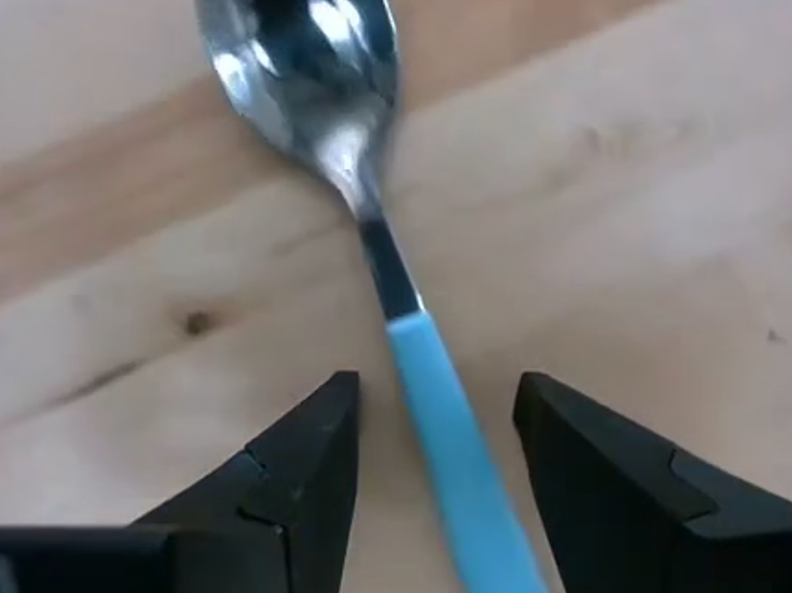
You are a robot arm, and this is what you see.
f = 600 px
Operator: How far up or down in the gripper frame must the TCP shift to be aligned with the blue-handled spoon at (350, 166), in cm? Return JSON. Count down as positive.
Robot: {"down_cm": -4.4}
Operator: How far is the blue-handled spoon at (350, 166) displaced sideways from the gripper fingers, in cm? Return JSON. Use signs: + is right.
Robot: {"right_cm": -1.6}
Operator: Work out how far the blue-handled spoon at (350, 166) is from the camera's viewpoint. Give it in cm. Return JSON.
Robot: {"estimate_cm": 8.4}
